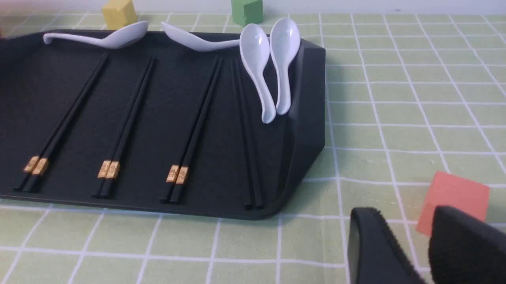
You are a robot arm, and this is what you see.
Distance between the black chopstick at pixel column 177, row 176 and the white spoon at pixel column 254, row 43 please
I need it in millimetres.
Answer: 213 millimetres
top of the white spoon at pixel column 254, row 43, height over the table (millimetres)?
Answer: 43 millimetres
